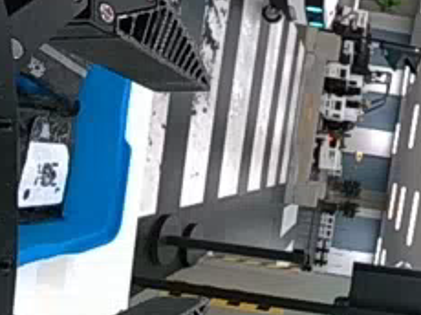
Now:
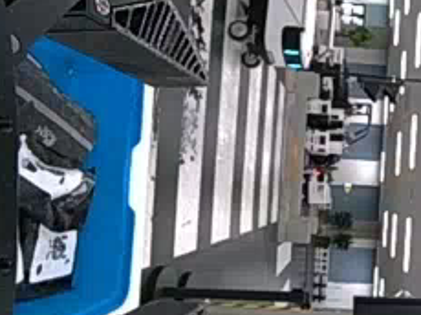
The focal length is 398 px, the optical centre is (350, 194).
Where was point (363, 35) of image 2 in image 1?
[390, 0]
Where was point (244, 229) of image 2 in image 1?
[252, 187]
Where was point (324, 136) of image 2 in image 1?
[340, 102]
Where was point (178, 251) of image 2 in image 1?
[184, 202]
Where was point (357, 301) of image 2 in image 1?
[356, 267]
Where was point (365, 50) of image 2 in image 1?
[390, 16]
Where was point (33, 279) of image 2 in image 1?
[21, 203]
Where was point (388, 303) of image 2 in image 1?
[388, 272]
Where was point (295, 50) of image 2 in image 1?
[318, 7]
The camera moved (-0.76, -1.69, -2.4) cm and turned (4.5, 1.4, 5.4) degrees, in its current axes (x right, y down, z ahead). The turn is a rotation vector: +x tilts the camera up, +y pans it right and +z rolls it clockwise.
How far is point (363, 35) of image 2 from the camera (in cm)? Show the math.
Match in image 1: (390, 0)
Lens distortion: small
With the camera's turn undone = (390, 0) rotated by (-4.5, -1.4, -5.4) degrees = (363, 35)
Shift in x = 363 - 363 = 0 px, too small to triangulate
Estimated depth ≈ 1271.6 cm
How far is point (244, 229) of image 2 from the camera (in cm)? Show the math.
Match in image 1: (252, 187)
Lens distortion: small
With the camera's turn undone = (252, 187) rotated by (-4.5, -1.4, -5.4) degrees = (243, 228)
Shift in x = 243 - 244 = -1 px, too small to triangulate
Estimated depth ≈ 447.7 cm
